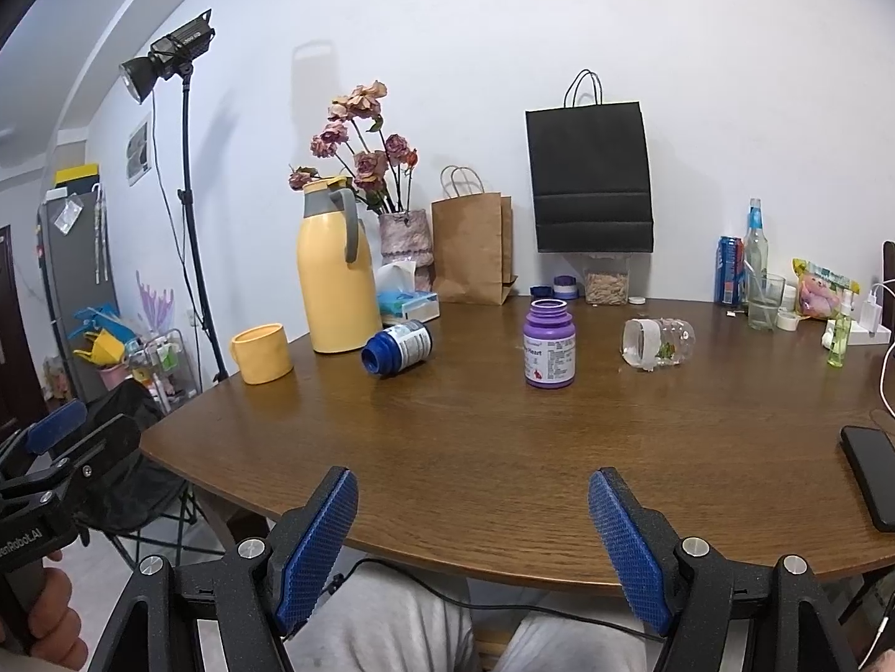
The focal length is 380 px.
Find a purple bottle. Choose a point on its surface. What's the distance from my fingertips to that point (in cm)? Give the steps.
Where the fingertips would meet: at (476, 473), depth ≈ 12.9 cm
Purple bottle: at (549, 331), depth ≈ 43.3 cm
Ahead = object depth − fingertip depth = 43.3 − 12.9 = 30.4 cm
Right of the fingertips ≈ 8.7 cm
Down from the fingertips ≈ -7.8 cm
Distance = √(ahead² + right² + down²) = √(30.4² + 8.7² + (-7.8)²) = 32.6 cm
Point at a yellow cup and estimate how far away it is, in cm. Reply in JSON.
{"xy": [260, 351], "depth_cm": 53.6}
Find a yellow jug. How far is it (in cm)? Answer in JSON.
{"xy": [332, 248], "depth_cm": 58.2}
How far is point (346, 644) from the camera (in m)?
0.275
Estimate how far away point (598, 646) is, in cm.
25.8
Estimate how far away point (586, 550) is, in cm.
23.0
